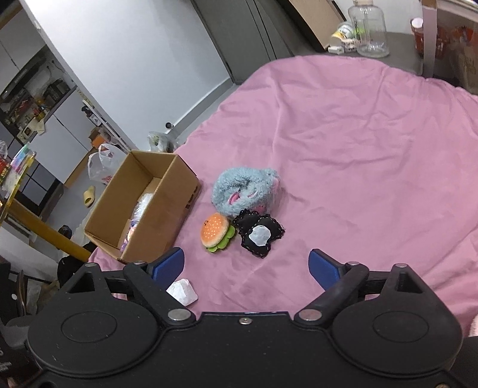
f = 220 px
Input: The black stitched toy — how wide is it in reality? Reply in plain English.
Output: Looks like 5.9 cm.
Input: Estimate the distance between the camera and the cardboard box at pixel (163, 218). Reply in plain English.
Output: 33.9 cm.
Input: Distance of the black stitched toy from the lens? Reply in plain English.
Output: 28.5 cm, roughly.
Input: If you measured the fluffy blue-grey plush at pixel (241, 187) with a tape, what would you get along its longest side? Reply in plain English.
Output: It's 8.8 cm long.
